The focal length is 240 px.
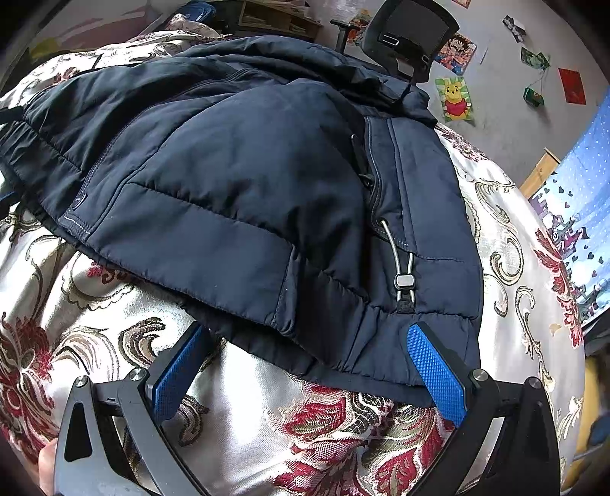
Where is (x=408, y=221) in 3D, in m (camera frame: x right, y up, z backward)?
(0.073, 0.026, -0.156)

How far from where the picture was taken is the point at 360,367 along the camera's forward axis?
0.101 m

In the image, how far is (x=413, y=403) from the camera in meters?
0.094

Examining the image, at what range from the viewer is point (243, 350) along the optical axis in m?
0.102

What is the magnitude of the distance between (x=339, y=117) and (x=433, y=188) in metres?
0.096

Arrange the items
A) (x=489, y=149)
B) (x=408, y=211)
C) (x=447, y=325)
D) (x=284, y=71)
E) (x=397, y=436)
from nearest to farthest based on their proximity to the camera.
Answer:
(x=397, y=436)
(x=447, y=325)
(x=408, y=211)
(x=284, y=71)
(x=489, y=149)

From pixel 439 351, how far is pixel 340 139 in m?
0.144

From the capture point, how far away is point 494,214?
0.201 m

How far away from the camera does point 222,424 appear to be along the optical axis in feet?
0.258

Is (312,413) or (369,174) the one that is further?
(369,174)

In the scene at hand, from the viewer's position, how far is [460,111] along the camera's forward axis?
1313mm

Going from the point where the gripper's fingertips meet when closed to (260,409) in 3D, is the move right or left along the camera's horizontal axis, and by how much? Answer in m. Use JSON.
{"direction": "left", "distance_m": 0.022}

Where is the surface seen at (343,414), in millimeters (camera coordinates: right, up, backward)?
(17, -73, -91)

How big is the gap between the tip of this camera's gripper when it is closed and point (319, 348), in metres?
0.033

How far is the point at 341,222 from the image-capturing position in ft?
0.396

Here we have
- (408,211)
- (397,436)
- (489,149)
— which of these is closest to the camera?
(397,436)

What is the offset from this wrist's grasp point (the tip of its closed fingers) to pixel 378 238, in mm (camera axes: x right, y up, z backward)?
(44, 48, -13)

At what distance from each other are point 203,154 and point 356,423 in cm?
14.8

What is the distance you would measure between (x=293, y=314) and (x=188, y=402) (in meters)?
0.066

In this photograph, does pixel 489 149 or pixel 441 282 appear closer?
pixel 441 282

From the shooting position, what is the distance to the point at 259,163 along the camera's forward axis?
10.5 centimetres

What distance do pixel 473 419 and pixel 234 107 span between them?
7.29 inches

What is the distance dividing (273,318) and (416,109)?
13.53 inches

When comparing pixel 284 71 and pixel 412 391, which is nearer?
pixel 412 391

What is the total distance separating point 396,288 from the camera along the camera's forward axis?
125 mm

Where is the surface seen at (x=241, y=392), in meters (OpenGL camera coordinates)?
(-0.029, -0.061, -0.090)

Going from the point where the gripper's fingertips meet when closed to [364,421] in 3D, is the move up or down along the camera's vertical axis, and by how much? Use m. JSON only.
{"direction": "down", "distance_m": 0.040}
